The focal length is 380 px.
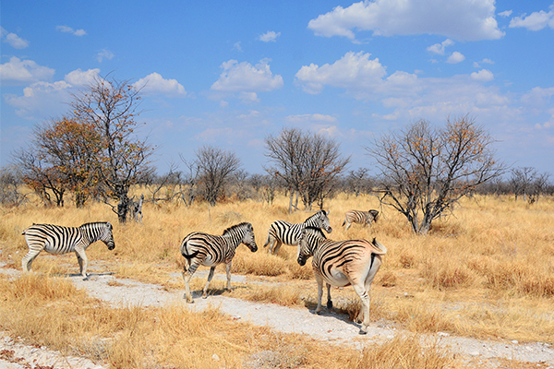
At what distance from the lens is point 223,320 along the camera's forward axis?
19.7ft

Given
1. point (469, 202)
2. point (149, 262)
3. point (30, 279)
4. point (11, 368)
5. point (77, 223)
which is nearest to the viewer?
point (11, 368)

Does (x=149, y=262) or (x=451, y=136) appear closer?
(x=149, y=262)

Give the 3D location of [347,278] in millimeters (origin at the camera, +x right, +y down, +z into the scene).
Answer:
(1055, 1399, 5699)

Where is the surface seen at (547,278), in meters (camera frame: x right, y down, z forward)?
(5.63, 1.95, 7.96)

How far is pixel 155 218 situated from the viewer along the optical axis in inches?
643

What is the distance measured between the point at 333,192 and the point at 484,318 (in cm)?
2599

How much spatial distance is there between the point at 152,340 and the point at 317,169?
17.1m

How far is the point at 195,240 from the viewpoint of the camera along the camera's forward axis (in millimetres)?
7176

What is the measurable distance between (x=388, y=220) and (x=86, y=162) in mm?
13547

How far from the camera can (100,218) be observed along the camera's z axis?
15484mm

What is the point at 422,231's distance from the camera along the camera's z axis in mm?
14445

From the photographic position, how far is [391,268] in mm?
10344

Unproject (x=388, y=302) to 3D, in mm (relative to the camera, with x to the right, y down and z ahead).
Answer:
(2066, 2187, 7090)

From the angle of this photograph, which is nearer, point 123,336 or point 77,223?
point 123,336

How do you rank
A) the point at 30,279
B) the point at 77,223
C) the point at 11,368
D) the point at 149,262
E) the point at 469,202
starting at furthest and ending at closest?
the point at 469,202, the point at 77,223, the point at 149,262, the point at 30,279, the point at 11,368

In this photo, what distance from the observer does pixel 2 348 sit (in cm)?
500

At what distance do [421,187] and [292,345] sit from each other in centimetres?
1154

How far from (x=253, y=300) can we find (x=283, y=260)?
3592 millimetres

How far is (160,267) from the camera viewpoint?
10648 millimetres

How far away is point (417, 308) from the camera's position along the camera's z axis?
6.20 meters

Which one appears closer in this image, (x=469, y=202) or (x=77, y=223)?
(x=77, y=223)

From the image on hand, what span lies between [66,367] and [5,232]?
11110 mm
